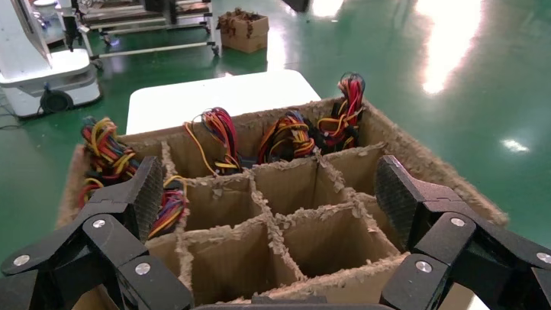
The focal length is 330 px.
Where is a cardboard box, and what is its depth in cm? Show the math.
Pixel: (243, 26)
Opposite edges: (218, 24), (267, 37)
Size in pixels = √((267 − 218)² + (37 − 24)²) = 51 px
Actual size ≈ 51.1 cm
Distance from the camera = focal length × actual size ÷ size in pixels = 330 × 51.1 ÷ 51 = 330.6 cm
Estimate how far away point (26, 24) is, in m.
2.038
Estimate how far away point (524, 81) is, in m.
2.529
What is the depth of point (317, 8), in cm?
416.9
